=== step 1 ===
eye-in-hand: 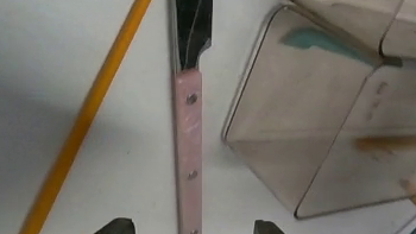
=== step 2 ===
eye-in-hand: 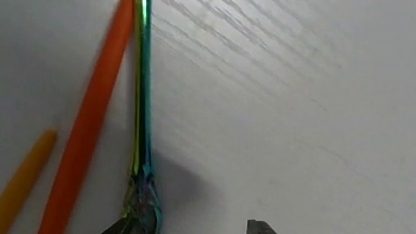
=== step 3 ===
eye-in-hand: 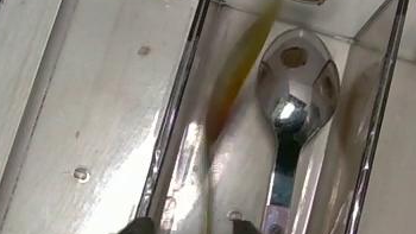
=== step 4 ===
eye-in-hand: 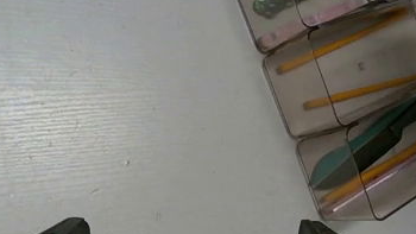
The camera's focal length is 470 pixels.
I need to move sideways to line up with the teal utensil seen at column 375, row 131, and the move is 163 mm to the right.
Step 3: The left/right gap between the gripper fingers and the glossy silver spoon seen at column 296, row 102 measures 48 mm to the right.
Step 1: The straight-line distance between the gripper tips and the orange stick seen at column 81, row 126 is 74 mm.
